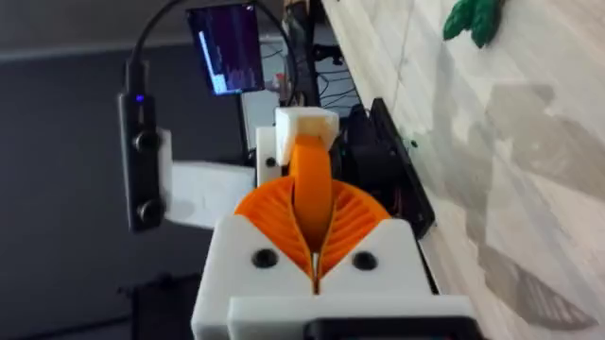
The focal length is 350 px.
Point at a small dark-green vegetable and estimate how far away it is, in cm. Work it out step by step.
Position in the image: (477, 14)
Endpoints: (445, 20), (498, 24)
Size in pixels = √((498 - 445)² + (24 - 20)²) = 53 px
Actual size ≈ 3.9 cm
Depth = focal length · actual size / size in pixels = 350 · 3.9 / 53 = 25.8 cm
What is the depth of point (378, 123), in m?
0.504
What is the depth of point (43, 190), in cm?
251.8
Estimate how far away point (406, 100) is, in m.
0.427
